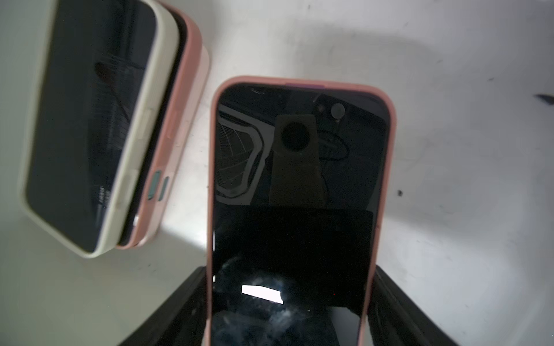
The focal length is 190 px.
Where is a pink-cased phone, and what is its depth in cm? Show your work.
Pixel: (187, 85)
Edge pixels: (147, 240), (189, 17)
Size in the image = √((189 - 147)² + (240 - 17)²) = 227 px
Actual size ≈ 14.1 cm
Depth = focal length × actual size / size in the image = 190 × 14.1 / 227 = 11.8 cm
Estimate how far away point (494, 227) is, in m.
0.11
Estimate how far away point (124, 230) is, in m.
0.13
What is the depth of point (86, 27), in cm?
10.6
